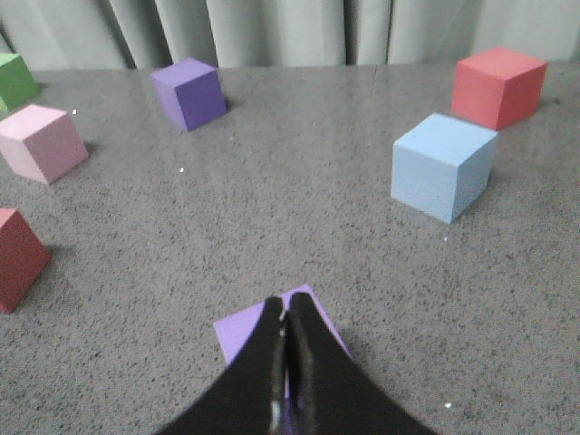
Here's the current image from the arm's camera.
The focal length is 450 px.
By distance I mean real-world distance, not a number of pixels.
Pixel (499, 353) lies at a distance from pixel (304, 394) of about 0.254 m.
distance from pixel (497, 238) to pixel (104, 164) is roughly 0.411 m
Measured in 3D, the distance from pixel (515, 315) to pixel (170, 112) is 0.436 m.
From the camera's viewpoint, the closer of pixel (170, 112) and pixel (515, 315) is pixel (515, 315).
